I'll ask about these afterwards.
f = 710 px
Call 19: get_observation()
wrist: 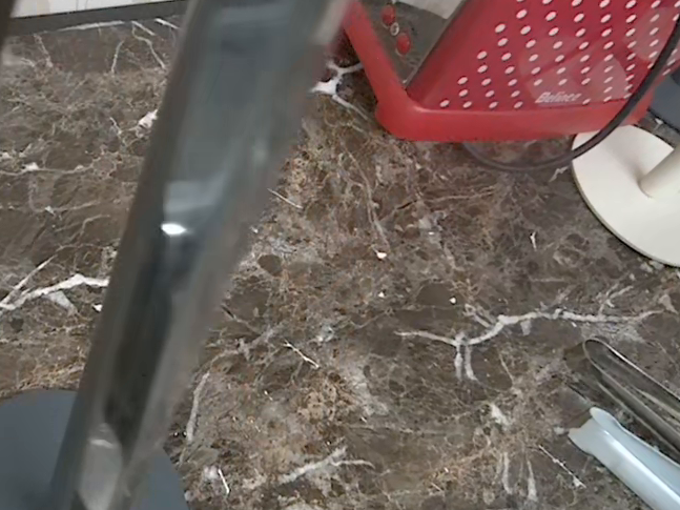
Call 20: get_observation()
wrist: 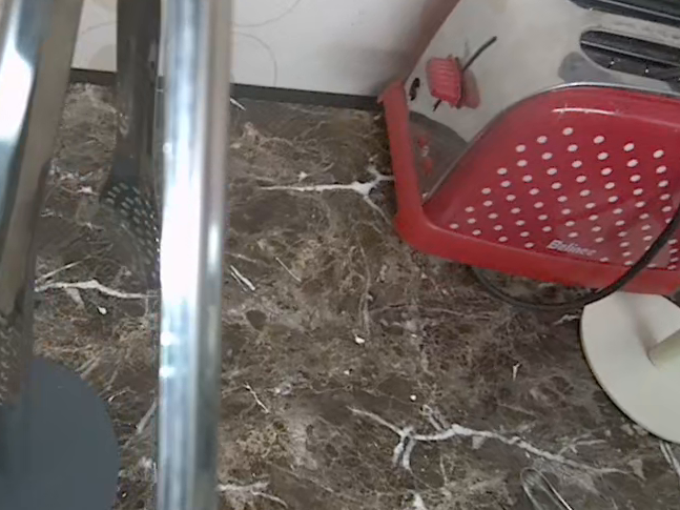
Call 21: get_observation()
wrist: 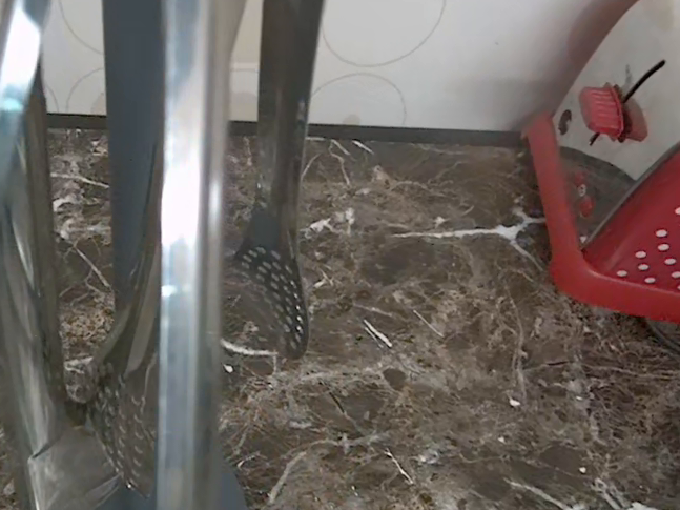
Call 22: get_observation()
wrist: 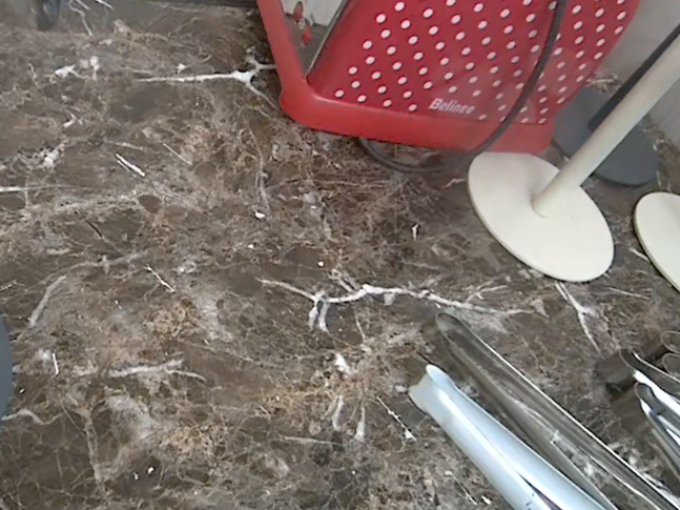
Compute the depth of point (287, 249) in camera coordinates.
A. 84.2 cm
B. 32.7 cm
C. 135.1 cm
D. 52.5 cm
D. 52.5 cm

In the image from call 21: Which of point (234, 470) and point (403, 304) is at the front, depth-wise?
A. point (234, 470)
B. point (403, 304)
A. point (234, 470)

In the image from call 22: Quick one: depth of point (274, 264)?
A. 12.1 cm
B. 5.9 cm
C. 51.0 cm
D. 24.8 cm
C. 51.0 cm

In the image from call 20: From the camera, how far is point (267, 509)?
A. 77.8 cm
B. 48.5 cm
B. 48.5 cm

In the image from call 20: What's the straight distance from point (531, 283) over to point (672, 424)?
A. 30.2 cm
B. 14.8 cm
B. 14.8 cm

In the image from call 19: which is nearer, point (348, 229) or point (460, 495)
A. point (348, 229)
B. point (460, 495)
B. point (460, 495)

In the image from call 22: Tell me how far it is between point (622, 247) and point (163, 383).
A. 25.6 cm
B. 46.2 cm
B. 46.2 cm

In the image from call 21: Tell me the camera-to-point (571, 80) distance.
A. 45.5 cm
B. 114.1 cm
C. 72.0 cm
C. 72.0 cm

